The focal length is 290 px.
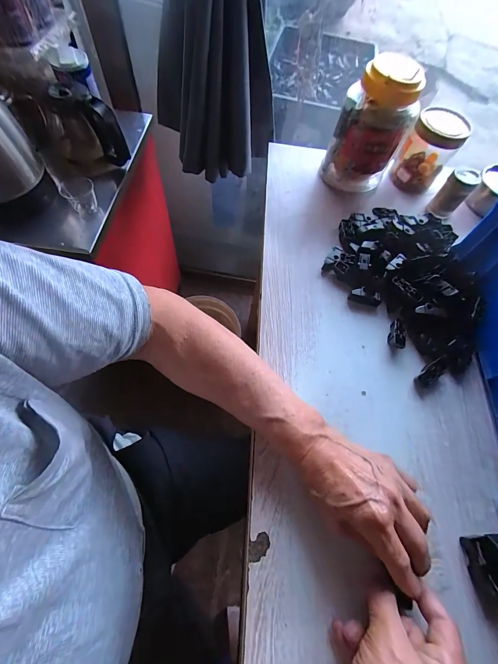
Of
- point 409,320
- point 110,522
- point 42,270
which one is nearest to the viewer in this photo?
point 42,270

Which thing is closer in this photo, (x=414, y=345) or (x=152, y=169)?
(x=414, y=345)

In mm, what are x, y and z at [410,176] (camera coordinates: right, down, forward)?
(299, -289, 531)

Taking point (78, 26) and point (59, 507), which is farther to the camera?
point (78, 26)

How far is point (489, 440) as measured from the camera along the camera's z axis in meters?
0.35

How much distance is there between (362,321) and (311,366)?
0.11 m

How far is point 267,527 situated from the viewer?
0.30 m

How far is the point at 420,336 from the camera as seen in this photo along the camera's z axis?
0.39m

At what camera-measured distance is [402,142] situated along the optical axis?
51.0 centimetres

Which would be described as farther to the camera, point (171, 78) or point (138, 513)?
point (171, 78)

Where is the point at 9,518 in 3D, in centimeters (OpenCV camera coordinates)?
(-16.4, 12.7, 19.5)

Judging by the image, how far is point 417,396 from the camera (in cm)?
37.1

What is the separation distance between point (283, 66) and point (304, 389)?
1.29 metres

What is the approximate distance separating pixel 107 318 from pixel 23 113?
59.5 cm

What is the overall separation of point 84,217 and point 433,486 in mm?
666

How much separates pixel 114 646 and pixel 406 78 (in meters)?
0.75

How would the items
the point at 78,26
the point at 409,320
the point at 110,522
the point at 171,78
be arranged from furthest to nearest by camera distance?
the point at 171,78, the point at 78,26, the point at 409,320, the point at 110,522

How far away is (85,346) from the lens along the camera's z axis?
9.58 inches

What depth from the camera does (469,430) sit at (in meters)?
0.35

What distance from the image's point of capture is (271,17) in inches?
29.86

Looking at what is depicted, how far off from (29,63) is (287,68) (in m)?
0.95

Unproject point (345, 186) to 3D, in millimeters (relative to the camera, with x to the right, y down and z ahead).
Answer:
(176, -265, 522)

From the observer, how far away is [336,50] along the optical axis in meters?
1.15
